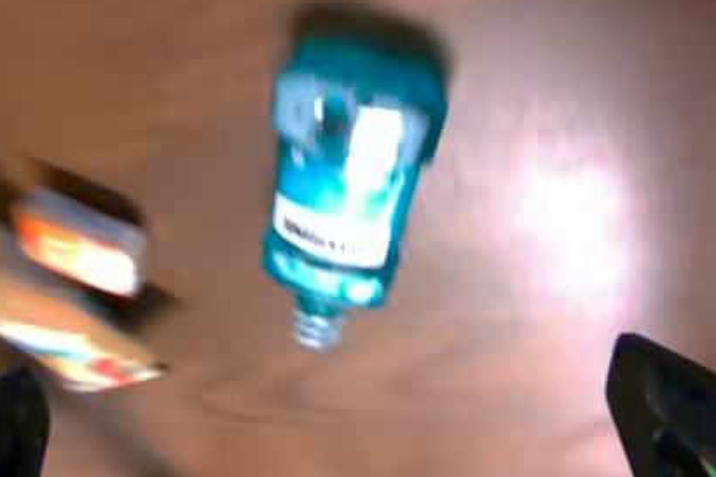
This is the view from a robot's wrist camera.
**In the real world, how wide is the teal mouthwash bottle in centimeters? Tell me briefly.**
The width across the teal mouthwash bottle works out to 6.7 centimeters.

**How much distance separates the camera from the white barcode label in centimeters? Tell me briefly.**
The white barcode label has a depth from the camera of 28.2 centimeters.

